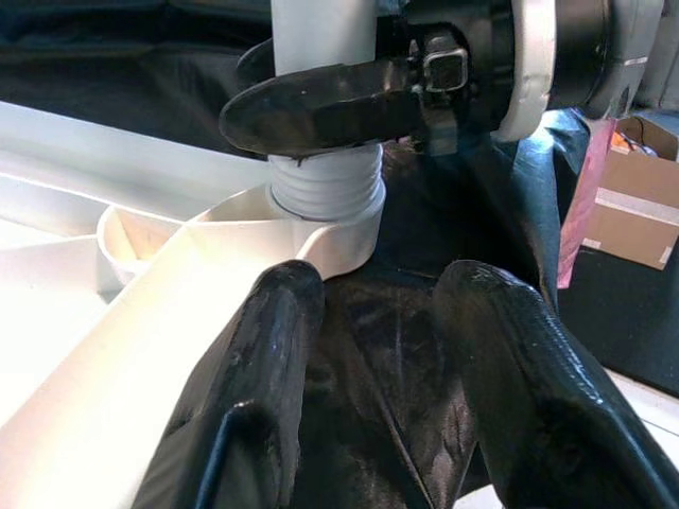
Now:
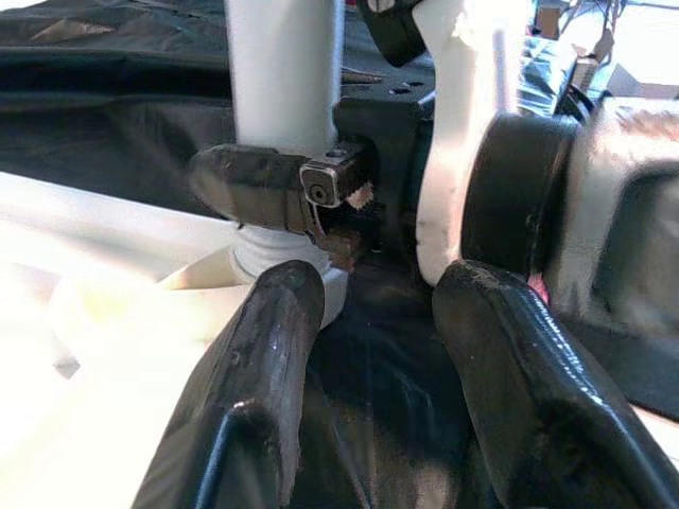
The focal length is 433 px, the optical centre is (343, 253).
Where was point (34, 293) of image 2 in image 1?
[75, 227]
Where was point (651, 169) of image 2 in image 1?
out of view
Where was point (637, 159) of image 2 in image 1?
out of view
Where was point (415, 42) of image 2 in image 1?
out of view
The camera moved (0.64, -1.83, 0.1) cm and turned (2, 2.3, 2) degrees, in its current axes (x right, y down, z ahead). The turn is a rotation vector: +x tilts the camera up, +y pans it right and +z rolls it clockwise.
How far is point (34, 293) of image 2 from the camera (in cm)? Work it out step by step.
Match in image 1: (75, 227)
Lens distortion: small
Corrected for the turn = (75, 227) rotated by (-2, -2.3, -2) degrees = (50, 252)
Disparity in y = 252 - 293 = -41 px
Pixels from centre = 252 - 253 = -1 px
Depth = (focal length × move down - pixels from centre × move ahead) / disparity = (433 × (-1.83) - (-1) × 0.1) / (-41) = (-792.39 - (-0.1)) / (-41) = -792.29 / (-41) = 19.3 cm
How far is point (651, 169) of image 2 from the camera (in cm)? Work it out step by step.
Match in image 1: out of view, so can't triangulate
Depth ≈ 7.7 cm
